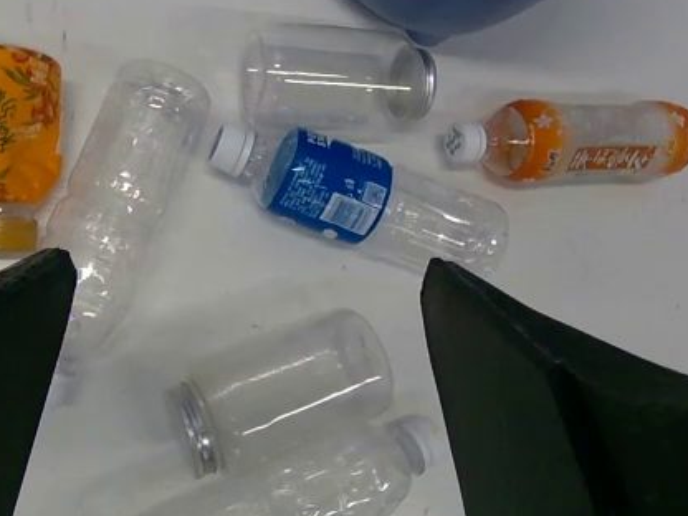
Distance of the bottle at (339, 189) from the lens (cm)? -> 40.7 cm
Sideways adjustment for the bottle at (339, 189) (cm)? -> 4.7 cm right
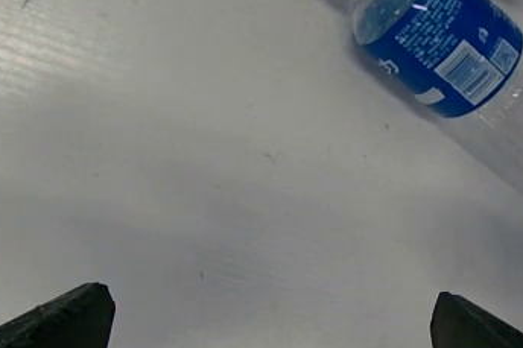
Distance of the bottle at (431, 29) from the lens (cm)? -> 29.4 cm
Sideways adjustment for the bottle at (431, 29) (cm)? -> 7.2 cm right
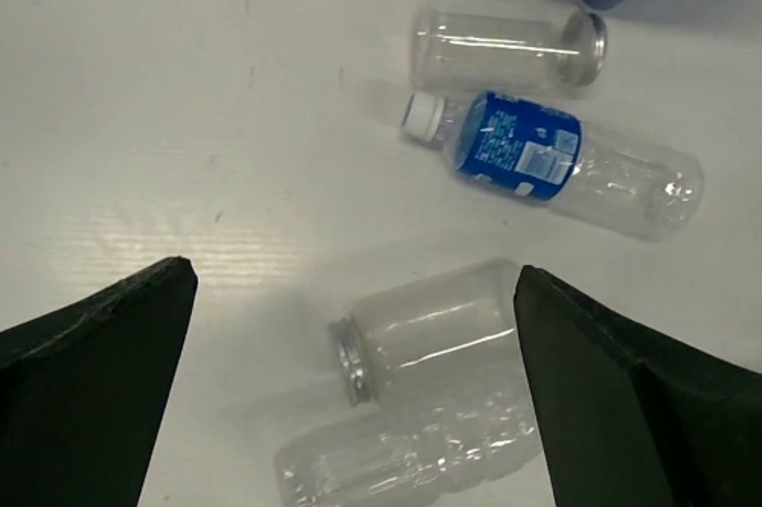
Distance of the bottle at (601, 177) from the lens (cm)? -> 40.5 cm
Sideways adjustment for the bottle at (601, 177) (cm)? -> 15.7 cm right
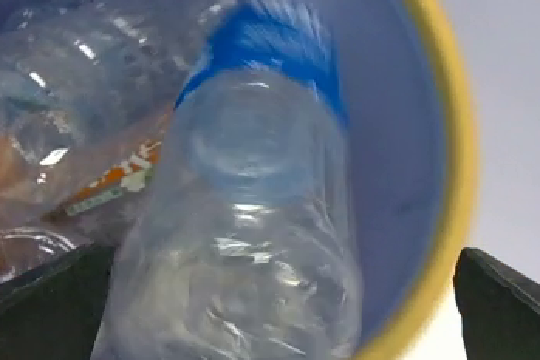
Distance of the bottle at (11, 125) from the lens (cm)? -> 19.8 cm
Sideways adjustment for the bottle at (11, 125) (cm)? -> 8.9 cm left
